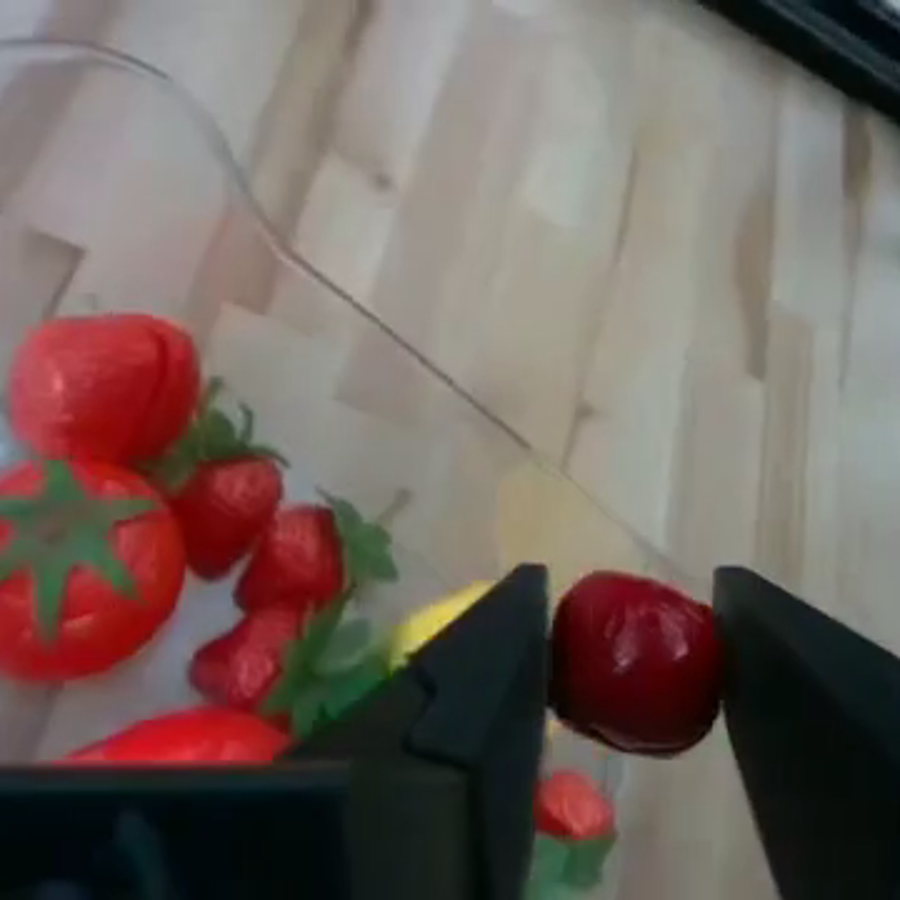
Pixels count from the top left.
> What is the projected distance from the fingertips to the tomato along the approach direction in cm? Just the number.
6.3
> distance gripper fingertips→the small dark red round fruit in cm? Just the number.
1.8
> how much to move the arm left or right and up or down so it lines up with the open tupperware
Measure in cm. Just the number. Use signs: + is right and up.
(-11.9, 3.5)
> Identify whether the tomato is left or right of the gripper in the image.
left
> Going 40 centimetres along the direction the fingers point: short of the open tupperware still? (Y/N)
N
